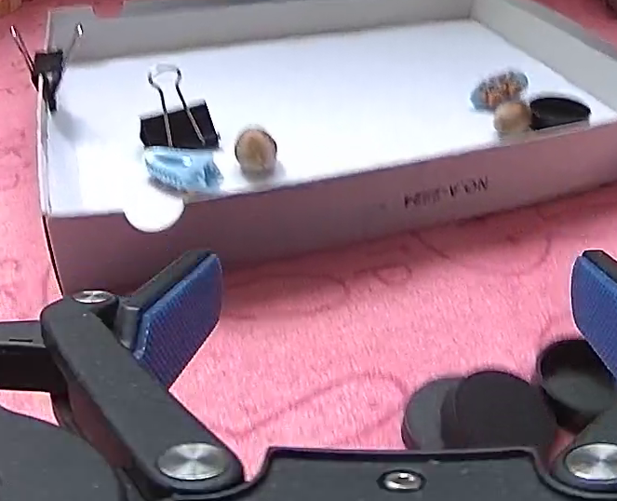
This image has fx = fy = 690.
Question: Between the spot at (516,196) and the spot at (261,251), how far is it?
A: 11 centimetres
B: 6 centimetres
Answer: A

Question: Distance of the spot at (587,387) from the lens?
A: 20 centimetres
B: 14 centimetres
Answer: A

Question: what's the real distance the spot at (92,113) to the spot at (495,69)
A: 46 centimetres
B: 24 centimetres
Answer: B

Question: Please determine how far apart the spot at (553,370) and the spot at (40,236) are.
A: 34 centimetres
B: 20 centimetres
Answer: B

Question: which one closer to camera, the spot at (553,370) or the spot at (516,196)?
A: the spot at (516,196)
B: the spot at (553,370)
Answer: B

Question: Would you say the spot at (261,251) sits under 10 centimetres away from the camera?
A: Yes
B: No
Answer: B

